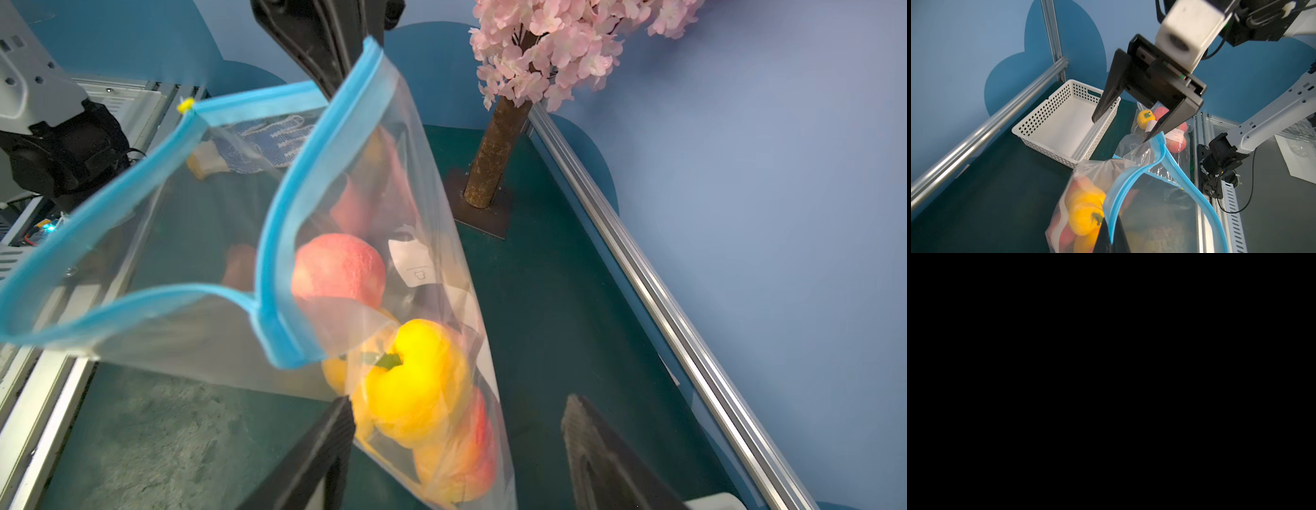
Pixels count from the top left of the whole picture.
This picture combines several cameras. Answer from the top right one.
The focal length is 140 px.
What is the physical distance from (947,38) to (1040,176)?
381 mm

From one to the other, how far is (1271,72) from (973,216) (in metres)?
0.997

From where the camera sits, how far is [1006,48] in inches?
17.78

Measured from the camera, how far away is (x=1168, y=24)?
0.088 m

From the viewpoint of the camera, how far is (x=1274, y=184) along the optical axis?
0.500 m

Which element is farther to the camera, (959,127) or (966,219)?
(959,127)

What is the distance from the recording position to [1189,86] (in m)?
0.155

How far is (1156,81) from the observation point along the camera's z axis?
0.161 metres

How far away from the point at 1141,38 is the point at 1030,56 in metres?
0.548

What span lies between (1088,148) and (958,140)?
1.208ft

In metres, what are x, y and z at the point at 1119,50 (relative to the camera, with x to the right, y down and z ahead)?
(0.010, -0.091, 0.162)

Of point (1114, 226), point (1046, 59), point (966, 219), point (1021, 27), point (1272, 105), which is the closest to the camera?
point (1114, 226)

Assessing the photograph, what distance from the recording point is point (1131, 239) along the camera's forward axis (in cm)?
37.3

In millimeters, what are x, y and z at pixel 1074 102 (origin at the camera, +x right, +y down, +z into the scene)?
(-168, -137, 640)

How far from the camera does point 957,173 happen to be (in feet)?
1.358

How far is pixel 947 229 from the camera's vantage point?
1.129ft
